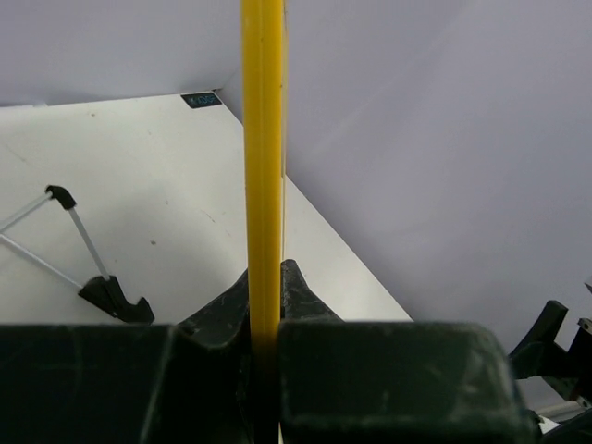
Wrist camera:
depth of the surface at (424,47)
The surface at (424,47) is at a depth of 642 mm.
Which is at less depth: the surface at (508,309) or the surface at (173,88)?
Between the surface at (508,309) and the surface at (173,88), the one more in the foreground is the surface at (173,88).
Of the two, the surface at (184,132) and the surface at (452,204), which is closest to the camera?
Out of the surface at (184,132) and the surface at (452,204), closest to the camera is the surface at (184,132).
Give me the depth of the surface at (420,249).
The depth of the surface at (420,249) is 778 mm.
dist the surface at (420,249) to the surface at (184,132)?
In the real scene, the surface at (420,249) and the surface at (184,132) are separated by 530 mm, point to point.
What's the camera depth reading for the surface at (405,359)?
From where the picture was taken, the surface at (405,359) is about 33 mm away.
